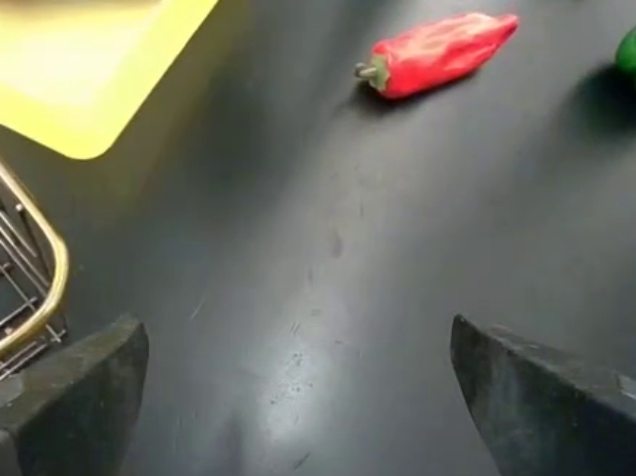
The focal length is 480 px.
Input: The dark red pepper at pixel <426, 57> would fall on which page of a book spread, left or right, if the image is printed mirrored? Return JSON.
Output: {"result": "left"}
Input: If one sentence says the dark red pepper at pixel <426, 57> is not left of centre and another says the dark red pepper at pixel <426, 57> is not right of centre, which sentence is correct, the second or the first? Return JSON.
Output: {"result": "the first"}
